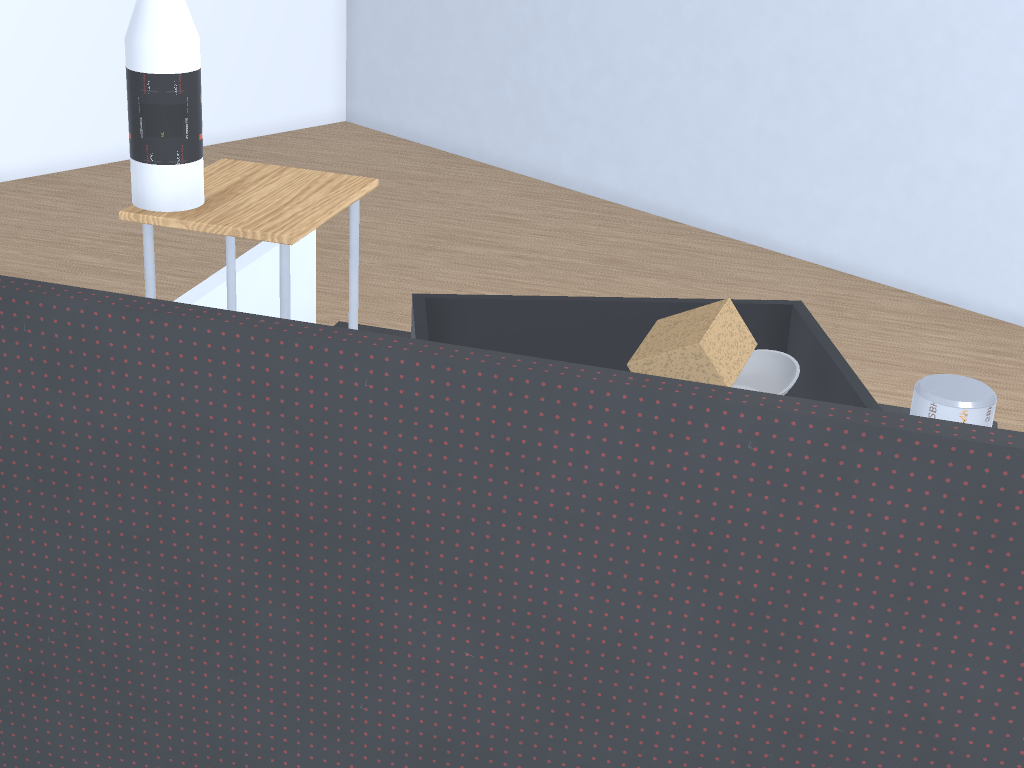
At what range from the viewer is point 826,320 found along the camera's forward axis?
12.793 ft

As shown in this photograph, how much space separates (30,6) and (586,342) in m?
3.475

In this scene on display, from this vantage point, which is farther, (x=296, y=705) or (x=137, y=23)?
(x=137, y=23)

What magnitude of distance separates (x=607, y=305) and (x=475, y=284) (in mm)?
2459

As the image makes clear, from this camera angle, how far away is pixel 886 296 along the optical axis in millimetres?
4091

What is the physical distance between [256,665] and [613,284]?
3.236m

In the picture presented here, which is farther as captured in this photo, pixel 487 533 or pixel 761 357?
pixel 761 357

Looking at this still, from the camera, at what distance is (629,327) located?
1.584m

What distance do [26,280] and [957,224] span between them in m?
3.447

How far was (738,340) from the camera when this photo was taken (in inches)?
55.97

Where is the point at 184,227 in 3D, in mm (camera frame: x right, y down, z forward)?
(-269, -128, 1277)

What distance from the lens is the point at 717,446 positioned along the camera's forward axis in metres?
0.760

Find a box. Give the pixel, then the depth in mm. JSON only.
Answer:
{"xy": [697, 346], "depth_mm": 1379}

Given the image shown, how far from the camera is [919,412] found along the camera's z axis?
1425 millimetres

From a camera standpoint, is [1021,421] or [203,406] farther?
[1021,421]

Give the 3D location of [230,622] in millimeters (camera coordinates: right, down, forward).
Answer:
(-160, 135, 883)

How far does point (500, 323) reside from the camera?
1570mm

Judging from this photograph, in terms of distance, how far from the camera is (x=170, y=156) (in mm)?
1278
